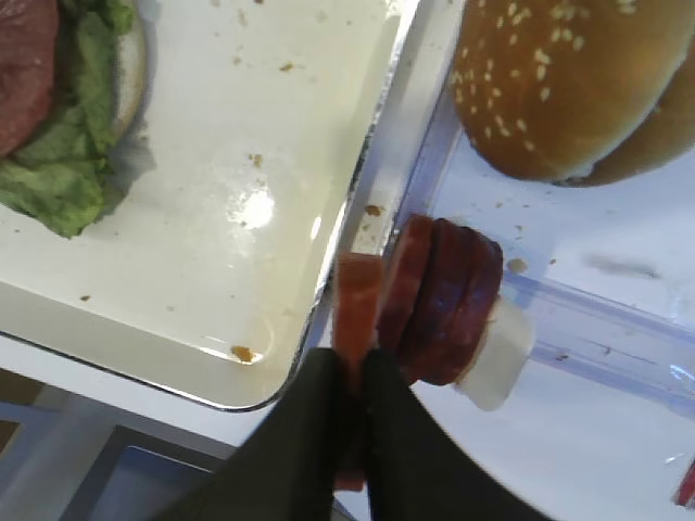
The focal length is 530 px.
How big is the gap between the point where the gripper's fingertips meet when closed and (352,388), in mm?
10

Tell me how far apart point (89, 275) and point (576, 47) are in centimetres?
22.3

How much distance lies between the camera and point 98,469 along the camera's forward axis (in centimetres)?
49.0

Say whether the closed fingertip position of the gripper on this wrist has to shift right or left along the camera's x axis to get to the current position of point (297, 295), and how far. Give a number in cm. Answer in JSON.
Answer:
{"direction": "left", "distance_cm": 2.4}

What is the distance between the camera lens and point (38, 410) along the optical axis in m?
0.539

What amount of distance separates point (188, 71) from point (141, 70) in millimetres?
18

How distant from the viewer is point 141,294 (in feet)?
0.815

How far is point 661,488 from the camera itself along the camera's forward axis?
0.251m

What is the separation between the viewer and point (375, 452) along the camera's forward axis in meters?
0.097

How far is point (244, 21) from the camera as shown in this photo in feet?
0.687

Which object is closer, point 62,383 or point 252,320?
point 252,320

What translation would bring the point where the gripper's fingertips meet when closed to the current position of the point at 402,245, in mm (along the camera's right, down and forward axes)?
(18, -32, 63)

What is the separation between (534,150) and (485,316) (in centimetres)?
6.9

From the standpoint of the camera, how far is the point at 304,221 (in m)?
0.230

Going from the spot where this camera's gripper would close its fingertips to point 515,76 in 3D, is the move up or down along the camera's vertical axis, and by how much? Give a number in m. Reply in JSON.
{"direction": "up", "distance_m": 0.073}

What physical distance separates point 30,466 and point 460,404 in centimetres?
43.9

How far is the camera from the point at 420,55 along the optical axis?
0.686 ft

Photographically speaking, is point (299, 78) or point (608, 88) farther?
point (299, 78)

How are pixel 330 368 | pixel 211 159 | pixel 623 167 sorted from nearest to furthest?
pixel 330 368
pixel 623 167
pixel 211 159

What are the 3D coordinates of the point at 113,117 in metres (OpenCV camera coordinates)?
(-0.093, -0.050, 0.211)

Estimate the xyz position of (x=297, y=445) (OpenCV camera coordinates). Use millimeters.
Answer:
(-8, 30, 79)

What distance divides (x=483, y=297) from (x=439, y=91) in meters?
0.086

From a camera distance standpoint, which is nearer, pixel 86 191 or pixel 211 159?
pixel 86 191

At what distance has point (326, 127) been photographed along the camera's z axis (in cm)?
21.8

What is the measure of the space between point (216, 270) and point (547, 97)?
0.166 metres

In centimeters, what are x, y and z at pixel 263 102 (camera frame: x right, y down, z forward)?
(-3.6, -5.8, 21.7)

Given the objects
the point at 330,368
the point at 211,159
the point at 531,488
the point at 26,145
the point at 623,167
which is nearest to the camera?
the point at 330,368
